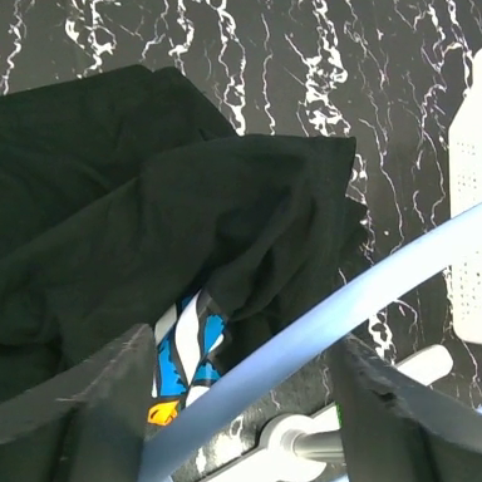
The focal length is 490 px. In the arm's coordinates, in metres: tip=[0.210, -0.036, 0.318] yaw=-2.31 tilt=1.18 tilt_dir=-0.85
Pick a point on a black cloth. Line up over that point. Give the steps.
Black cloth: at (32, 224)
Spot straight below the gripper: (170, 384)
Error right in the picture ≈ -0.126 m
Error up in the picture ≈ 0.147 m
Picture right, in the arm's axes = (cos(yaw), sin(yaw)) = (cos(-2.31), sin(-2.31)) = (-0.674, -0.739)
Picture up, in the arm's axes = (-sin(yaw), cos(yaw)) = (0.739, -0.674)
Move = error right · picture right + error up · picture up = -0.126 · (-0.674, -0.739) + 0.147 · (0.739, -0.674) = (0.194, -0.006) m
Goal = tip + move = (0.210, -0.036) + (0.194, -0.006) = (0.404, -0.042) m
Distance to move = √(0.194² + (-0.006)²) = 0.194 m
Lined up before moving (within 0.02 m)? 0.194 ≥ 0.02, so no
